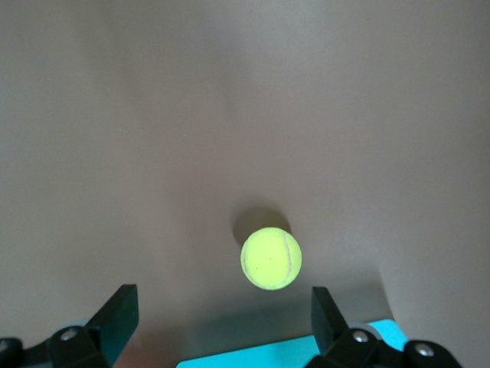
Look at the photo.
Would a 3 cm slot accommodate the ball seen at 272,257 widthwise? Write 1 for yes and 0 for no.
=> 0
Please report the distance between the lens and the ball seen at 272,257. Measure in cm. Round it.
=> 30
